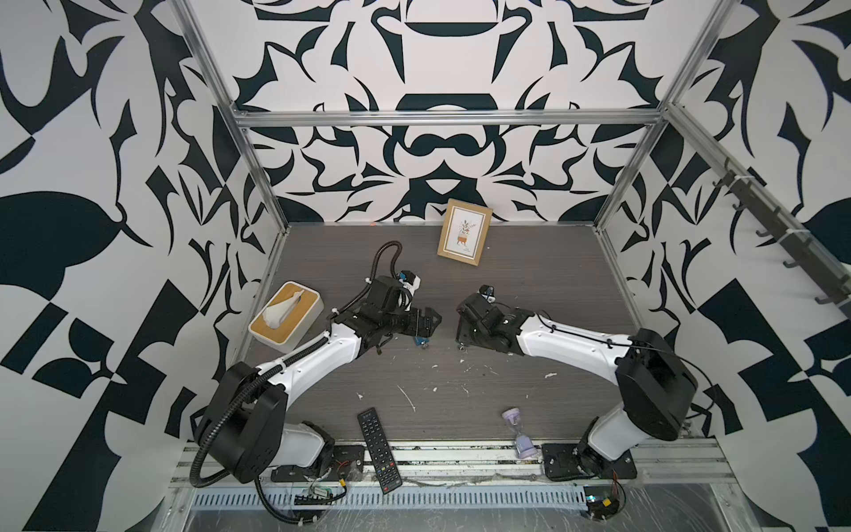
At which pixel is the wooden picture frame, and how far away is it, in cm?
(464, 230), 109.7 cm
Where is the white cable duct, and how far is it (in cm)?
(228, 497), 71.4 cm
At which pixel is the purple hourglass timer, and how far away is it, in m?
(525, 450), 0.747 m
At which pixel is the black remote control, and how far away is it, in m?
(388, 475), 0.730 m
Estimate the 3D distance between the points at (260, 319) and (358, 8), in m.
0.809
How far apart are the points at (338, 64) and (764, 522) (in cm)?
140.2
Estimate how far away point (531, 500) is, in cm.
71.7
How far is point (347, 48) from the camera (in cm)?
82.8
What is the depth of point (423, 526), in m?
0.688
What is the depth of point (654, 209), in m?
1.022
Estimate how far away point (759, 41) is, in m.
0.689
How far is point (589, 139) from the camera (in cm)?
103.4
